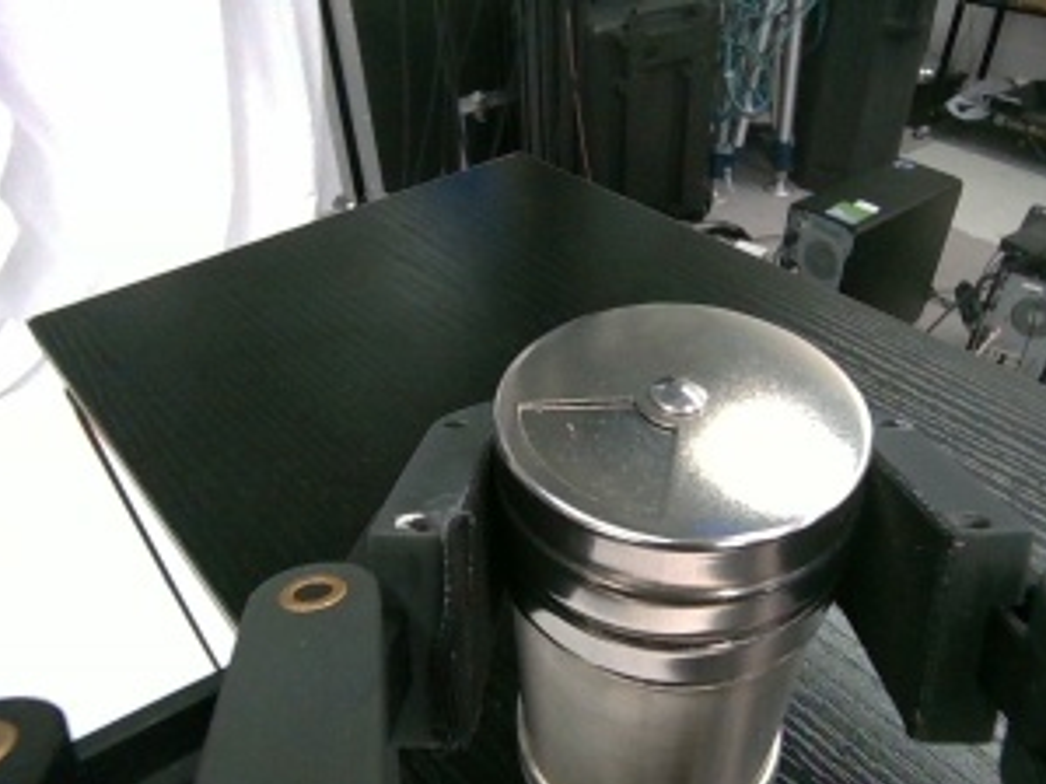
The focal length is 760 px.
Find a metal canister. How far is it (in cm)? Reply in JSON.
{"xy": [732, 509], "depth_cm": 6.8}
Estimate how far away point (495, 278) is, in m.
0.256
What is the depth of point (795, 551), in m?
0.068
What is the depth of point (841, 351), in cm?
22.5
